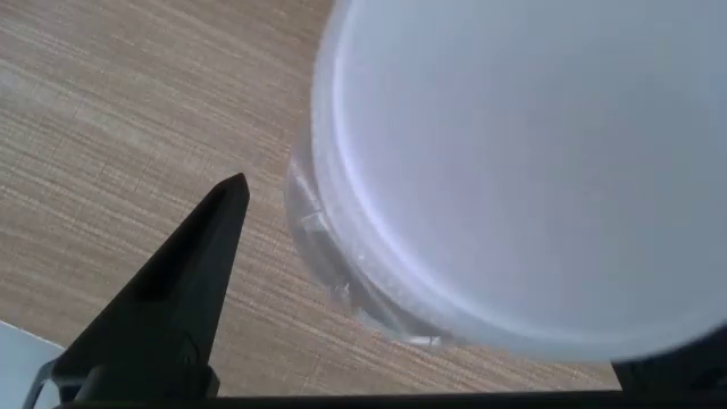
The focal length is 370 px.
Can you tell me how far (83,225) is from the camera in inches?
8.68

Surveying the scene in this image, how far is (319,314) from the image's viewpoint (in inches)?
8.58

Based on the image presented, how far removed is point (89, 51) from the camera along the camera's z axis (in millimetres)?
237

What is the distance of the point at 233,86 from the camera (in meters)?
0.236

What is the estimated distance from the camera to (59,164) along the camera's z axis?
0.226 meters

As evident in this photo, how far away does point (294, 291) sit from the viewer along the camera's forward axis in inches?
8.63

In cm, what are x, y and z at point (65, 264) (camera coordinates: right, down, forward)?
(-17.4, 3.4, 21.7)

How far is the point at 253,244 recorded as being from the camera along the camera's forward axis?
0.727 ft

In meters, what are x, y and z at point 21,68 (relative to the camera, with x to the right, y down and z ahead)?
(-0.216, -0.087, 0.234)

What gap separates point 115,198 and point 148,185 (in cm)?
2.1

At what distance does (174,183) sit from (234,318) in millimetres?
89

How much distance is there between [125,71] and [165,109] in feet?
0.124

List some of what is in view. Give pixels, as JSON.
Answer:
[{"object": "cap", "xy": [523, 170]}]

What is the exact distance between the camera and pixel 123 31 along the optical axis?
0.787ft
